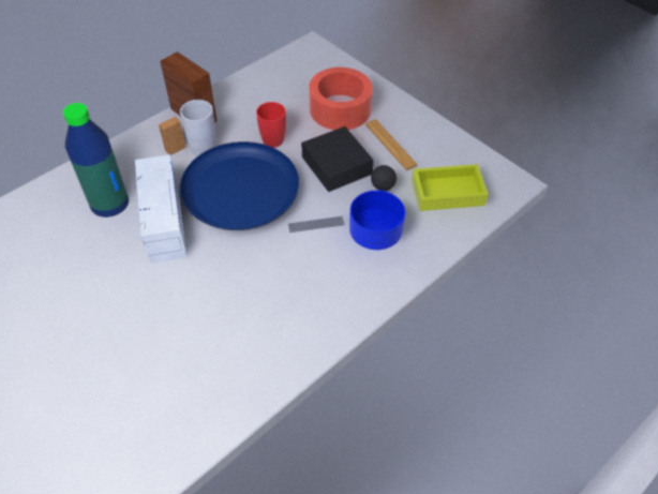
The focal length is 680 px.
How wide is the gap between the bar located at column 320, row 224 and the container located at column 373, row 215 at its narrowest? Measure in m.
0.008
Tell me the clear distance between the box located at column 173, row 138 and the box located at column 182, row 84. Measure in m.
0.040
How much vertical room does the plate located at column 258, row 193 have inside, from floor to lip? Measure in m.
0.018
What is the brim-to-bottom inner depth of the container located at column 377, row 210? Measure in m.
0.039
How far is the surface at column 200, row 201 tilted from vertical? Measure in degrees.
89
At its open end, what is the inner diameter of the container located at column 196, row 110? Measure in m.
0.045
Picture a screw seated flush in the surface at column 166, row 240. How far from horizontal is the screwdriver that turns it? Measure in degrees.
0
